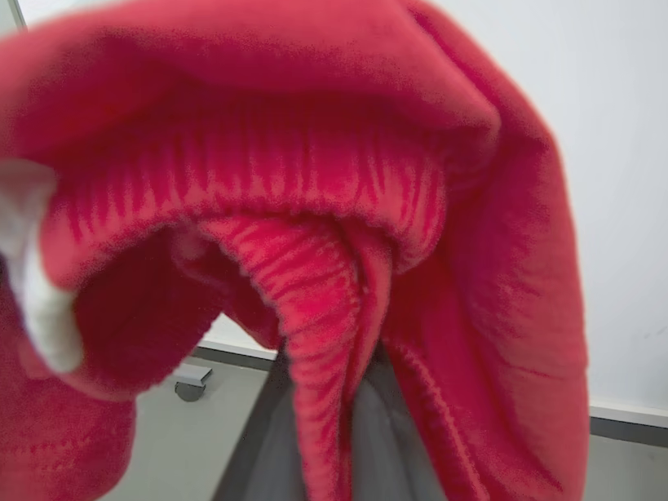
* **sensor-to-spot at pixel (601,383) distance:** 60.8 centimetres.
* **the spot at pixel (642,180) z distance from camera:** 48.3 centimetres.
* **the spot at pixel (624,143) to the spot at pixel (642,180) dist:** 5.3 centimetres.
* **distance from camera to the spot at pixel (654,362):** 56.0 centimetres.
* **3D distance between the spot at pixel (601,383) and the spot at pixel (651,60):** 46.3 centimetres.
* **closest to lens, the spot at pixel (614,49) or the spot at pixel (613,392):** The spot at pixel (614,49).
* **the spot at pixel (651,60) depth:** 43.4 centimetres.
